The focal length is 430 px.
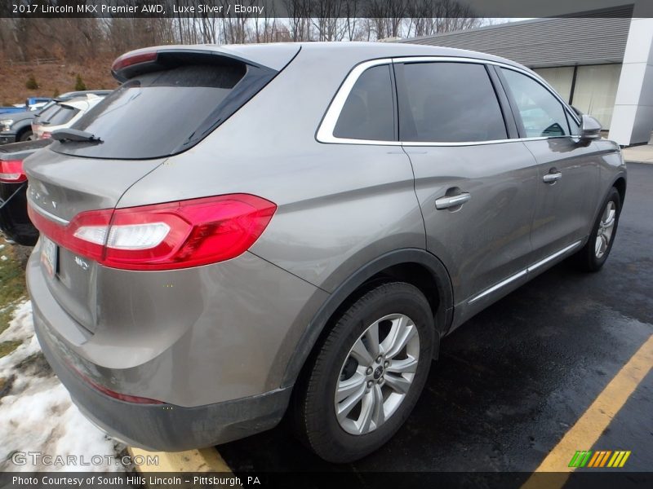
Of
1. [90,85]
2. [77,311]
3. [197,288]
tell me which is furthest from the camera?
[90,85]

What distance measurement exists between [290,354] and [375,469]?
2.80 ft

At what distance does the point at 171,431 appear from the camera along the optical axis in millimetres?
1465

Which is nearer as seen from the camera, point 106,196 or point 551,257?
point 106,196

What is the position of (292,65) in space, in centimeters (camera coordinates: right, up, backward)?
(-14, 72, -175)

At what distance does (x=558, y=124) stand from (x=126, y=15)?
149 ft

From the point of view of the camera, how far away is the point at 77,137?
185cm

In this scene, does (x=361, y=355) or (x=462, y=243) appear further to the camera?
(x=462, y=243)

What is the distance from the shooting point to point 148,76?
206 cm

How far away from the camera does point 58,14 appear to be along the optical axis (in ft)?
147

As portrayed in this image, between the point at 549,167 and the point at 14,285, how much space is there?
4558mm

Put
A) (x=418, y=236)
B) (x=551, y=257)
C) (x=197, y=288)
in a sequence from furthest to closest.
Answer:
(x=551, y=257) > (x=418, y=236) > (x=197, y=288)

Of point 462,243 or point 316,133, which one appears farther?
point 462,243

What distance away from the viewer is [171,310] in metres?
1.36

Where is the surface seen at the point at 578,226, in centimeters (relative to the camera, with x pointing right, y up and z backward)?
(198, 14, -343)

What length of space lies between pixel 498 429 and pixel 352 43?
2.05 metres

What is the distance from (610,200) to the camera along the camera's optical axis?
12.8ft

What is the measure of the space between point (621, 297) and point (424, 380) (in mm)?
2446

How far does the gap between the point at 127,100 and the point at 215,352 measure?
4.16ft

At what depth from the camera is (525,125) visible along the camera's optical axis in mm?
2893

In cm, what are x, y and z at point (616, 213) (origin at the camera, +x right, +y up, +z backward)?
(278, 29, -417)

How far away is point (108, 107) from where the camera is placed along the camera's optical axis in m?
2.04

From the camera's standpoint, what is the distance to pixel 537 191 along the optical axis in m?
2.77
